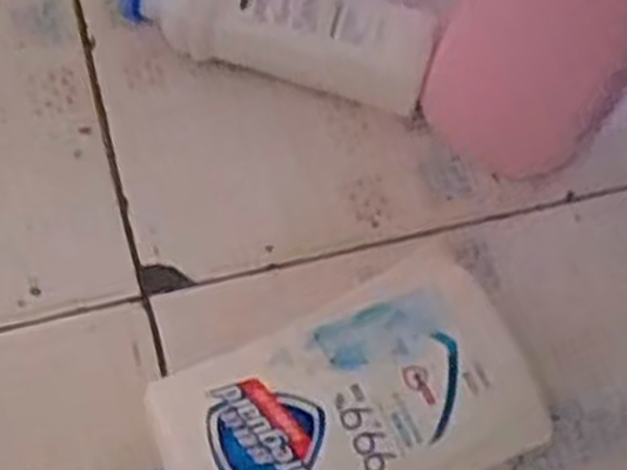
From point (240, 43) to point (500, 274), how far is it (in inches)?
6.05

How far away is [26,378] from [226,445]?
109 mm

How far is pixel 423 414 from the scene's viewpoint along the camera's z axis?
0.389 m

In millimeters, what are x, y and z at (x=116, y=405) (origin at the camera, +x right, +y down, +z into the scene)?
(-84, 73, 441)

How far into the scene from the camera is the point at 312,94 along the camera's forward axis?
0.483 meters

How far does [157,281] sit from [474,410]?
0.489 ft

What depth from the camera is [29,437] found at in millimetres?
430

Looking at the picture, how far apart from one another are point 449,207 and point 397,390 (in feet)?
0.373

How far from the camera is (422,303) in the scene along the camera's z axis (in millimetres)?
408

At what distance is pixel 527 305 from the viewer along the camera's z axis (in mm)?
458

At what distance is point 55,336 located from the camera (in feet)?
1.454

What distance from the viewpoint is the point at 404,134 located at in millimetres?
484

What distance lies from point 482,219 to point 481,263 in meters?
0.022

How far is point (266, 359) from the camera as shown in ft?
1.307

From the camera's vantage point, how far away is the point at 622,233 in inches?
18.67

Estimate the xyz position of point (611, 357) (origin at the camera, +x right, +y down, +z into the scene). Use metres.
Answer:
(0.126, 0.053, 0.454)

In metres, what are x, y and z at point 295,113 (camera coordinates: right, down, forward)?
(-0.009, -0.056, 0.488)
